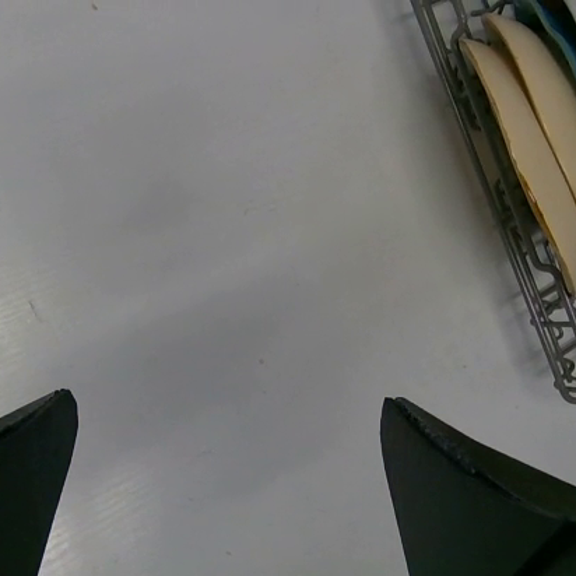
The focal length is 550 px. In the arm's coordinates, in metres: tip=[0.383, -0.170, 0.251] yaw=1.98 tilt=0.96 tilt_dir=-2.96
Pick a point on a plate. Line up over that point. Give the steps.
Plate: pixel (537, 168)
Spot straight below the gripper: (133, 375)
Offset right in the picture: about 0.208 m
Offset up in the picture: about 0.123 m
Picture right, in the arm's axes = (cos(yaw), sin(yaw)) = (cos(1.98), sin(1.98)) = (-0.398, 0.917)
Picture up, in the arm's axes = (-sin(yaw), cos(yaw)) = (-0.917, -0.398)
Move = offset right * picture right + offset up * picture up = 0.208 * (-0.398, 0.917) + 0.123 * (-0.917, -0.398) = (-0.196, 0.142) m
New position = tip + move = (0.383, -0.170) + (-0.196, 0.142) = (0.187, -0.028) m
Distance to move = sqrt((-0.196)^2 + 0.142^2) = 0.242 m
Lined up before the move (within 0.02 m)? 0.242 >= 0.02, so no
